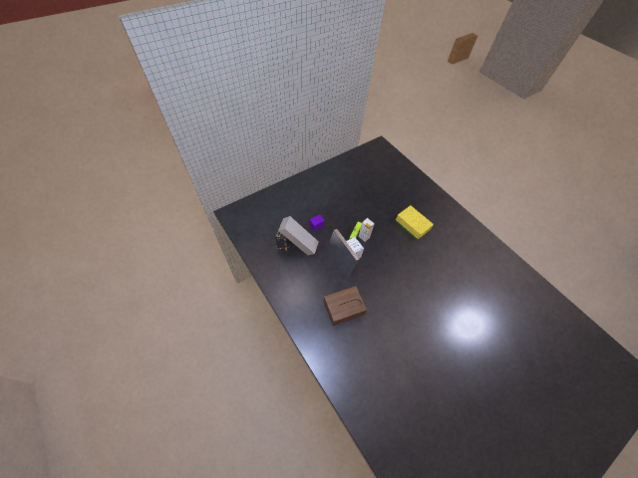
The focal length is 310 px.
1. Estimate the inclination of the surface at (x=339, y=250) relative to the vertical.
13 deg
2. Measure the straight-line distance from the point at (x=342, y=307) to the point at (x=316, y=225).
27.8 cm
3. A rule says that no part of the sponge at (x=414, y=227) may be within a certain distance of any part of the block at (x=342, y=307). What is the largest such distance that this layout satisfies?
27.9 cm
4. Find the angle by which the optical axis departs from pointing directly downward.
33 deg
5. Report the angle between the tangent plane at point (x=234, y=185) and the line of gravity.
0 deg
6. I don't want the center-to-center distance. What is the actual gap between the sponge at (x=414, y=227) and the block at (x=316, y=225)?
23.9 cm
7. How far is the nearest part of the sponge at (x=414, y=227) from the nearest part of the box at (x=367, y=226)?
11.4 cm
